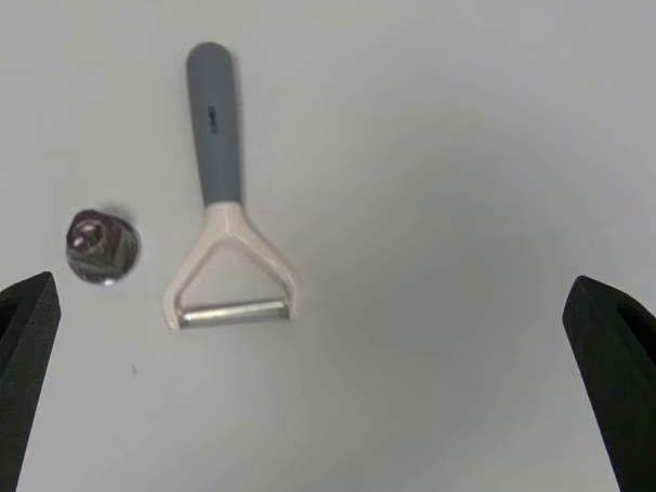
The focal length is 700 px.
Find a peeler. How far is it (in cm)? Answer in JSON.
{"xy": [230, 230], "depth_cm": 38.8}
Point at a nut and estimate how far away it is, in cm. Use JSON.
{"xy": [100, 241], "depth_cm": 36.7}
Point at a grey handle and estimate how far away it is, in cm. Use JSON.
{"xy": [211, 60], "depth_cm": 40.2}
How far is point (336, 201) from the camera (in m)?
0.40
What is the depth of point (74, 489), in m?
0.36
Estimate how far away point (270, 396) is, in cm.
37.2
